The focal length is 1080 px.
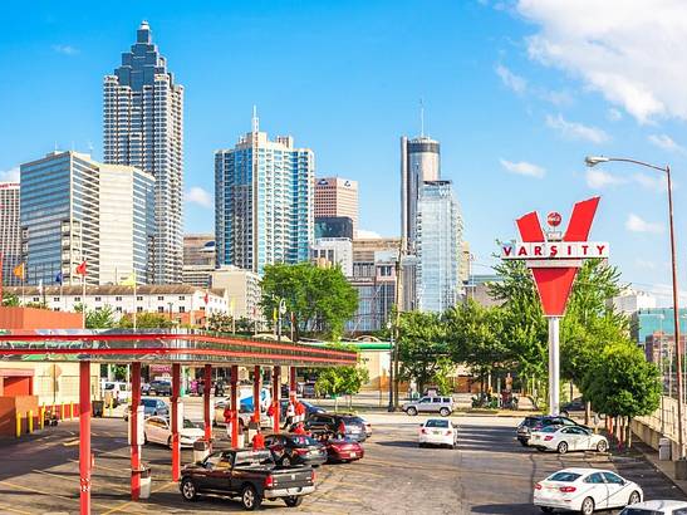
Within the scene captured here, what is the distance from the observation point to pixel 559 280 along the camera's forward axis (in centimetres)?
7194

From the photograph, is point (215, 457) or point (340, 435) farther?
point (340, 435)

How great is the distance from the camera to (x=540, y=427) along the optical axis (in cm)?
5814

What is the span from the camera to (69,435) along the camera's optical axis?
58717 millimetres

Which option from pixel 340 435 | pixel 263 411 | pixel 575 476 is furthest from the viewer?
pixel 263 411

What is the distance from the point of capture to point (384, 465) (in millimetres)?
48087

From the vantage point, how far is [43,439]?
56720 millimetres

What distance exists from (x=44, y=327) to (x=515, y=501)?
38.7 m

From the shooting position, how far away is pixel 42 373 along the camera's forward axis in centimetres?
6914

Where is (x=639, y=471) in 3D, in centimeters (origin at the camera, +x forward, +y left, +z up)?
(4673, -1278, -924)

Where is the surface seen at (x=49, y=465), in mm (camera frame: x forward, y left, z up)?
(45988, 12445, -8803)

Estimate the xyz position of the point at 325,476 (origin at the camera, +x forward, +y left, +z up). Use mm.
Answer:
(43753, 709, -8839)

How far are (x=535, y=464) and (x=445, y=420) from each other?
963 cm

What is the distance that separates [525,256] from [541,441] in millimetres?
19111

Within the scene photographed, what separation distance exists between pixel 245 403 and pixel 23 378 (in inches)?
684

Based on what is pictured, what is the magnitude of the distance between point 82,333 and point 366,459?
65.5 feet

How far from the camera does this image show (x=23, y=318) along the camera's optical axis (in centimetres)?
6520

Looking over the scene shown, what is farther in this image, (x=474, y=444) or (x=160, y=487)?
(x=474, y=444)

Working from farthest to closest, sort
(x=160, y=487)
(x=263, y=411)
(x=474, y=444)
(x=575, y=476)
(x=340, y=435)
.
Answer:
(x=263, y=411) → (x=474, y=444) → (x=340, y=435) → (x=160, y=487) → (x=575, y=476)

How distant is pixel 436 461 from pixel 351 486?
1025cm

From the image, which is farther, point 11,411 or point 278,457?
point 11,411

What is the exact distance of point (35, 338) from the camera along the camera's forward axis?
34.2 metres

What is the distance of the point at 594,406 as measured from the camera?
59.9m
